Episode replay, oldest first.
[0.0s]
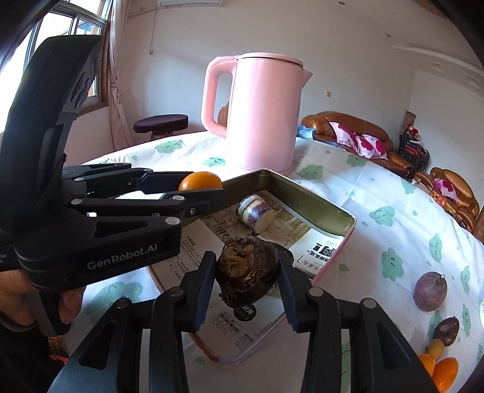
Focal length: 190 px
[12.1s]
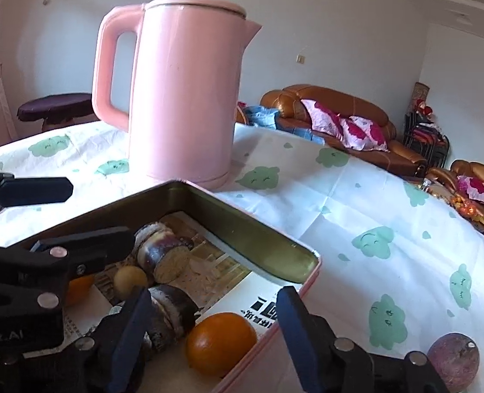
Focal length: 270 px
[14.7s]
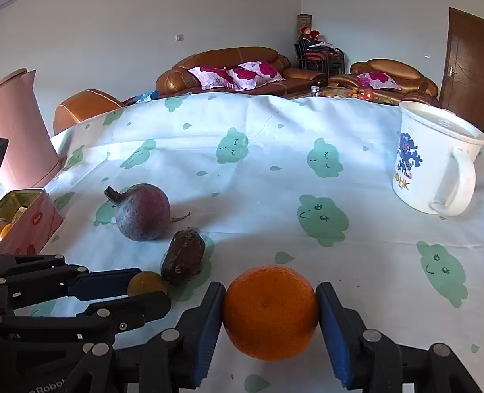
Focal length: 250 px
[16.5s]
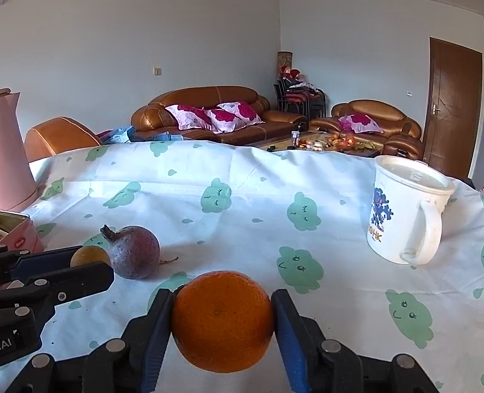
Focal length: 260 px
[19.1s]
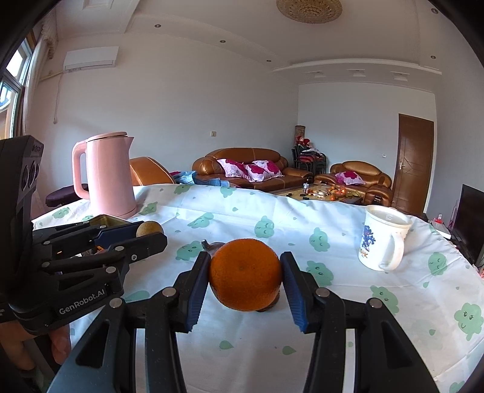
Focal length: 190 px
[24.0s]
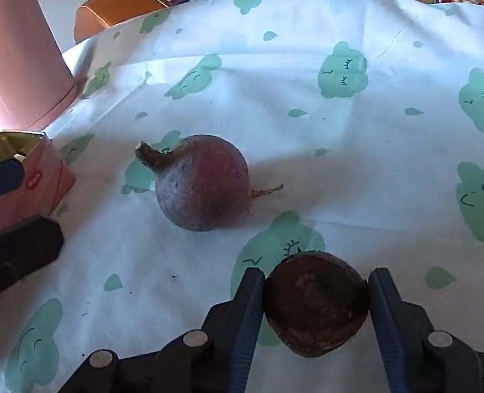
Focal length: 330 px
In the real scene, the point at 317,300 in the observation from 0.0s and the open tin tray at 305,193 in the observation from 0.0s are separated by 7.1 inches, point to point.
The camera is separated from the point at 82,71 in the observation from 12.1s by 70.2 inches.
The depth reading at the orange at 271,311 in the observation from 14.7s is 3.7 inches.
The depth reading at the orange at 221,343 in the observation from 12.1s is 4.7 inches.
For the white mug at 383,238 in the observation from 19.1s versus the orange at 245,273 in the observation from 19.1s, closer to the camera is the orange.
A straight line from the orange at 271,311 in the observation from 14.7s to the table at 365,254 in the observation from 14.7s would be 4.4 inches long.
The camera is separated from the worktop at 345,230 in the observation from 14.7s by 7.5 inches.
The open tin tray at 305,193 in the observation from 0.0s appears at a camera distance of 9.1 inches.
